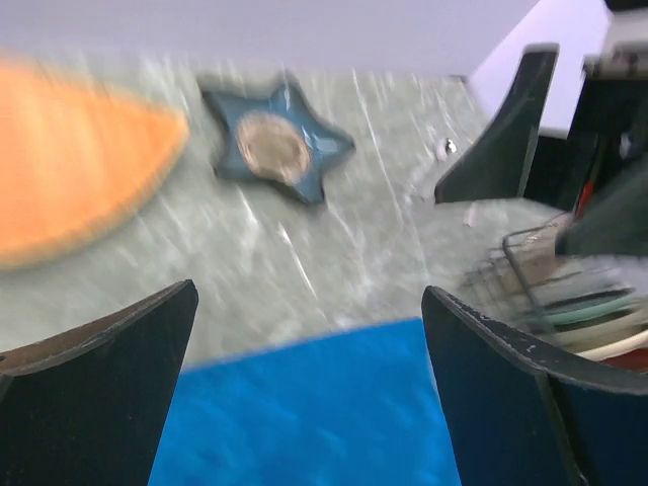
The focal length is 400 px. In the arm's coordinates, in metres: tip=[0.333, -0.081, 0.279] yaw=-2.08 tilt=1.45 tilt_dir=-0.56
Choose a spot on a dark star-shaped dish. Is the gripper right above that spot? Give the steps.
Dark star-shaped dish: at (279, 144)
Spot straight below the gripper: (189, 405)
Gap right in the picture ~ 0.053 m
Gap up in the picture ~ 0.333 m
Picture right, in the arm's axes = (cos(yaw), sin(yaw)) = (cos(-2.08), sin(-2.08)) = (-0.487, -0.873)
Picture up, in the arm's axes = (-sin(yaw), cos(yaw)) = (0.873, -0.487)
Move = gap right * picture right + gap up * picture up = 0.053 * (-0.487, -0.873) + 0.333 * (0.873, -0.487) = (0.265, -0.208) m
New position = tip + move = (0.333, -0.081) + (0.265, -0.208) = (0.598, -0.289) m
Length of the move = sqrt(0.265**2 + (-0.208)**2) = 0.337 m
Lined up (within 0.02 m)? 0.337 >= 0.02, so no
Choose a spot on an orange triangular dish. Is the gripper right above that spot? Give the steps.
Orange triangular dish: at (88, 149)
Spot straight below the gripper: (189, 405)
Gap right in the picture ~ -0.150 m
Gap up in the picture ~ 0.229 m
Picture right, in the arm's axes = (cos(yaw), sin(yaw)) = (cos(-2.08), sin(-2.08)) = (-0.487, -0.873)
Picture up, in the arm's axes = (-sin(yaw), cos(yaw)) = (0.873, -0.487)
Move = gap right * picture right + gap up * picture up = -0.150 * (-0.487, -0.873) + 0.229 * (0.873, -0.487) = (0.273, 0.019) m
New position = tip + move = (0.333, -0.081) + (0.273, 0.019) = (0.606, -0.062) m
Length of the move = sqrt(0.273**2 + 0.019**2) = 0.274 m
Lined up (within 0.02 m)? 0.274 >= 0.02, so no
